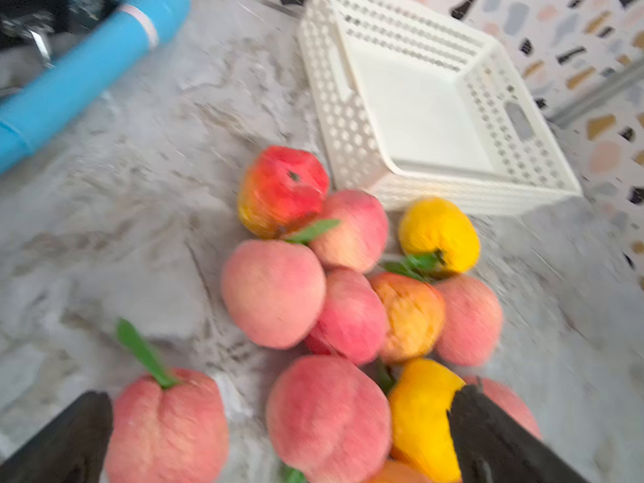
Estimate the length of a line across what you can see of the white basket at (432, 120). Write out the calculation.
Physical size ≈ 37.3 cm
Edge pixels: (304, 61), (579, 186)
Size in the image = √((579 - 304)² + (186 - 61)²) = 302 px
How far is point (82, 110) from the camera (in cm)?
27.7
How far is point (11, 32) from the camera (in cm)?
24.4
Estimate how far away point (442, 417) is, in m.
0.23
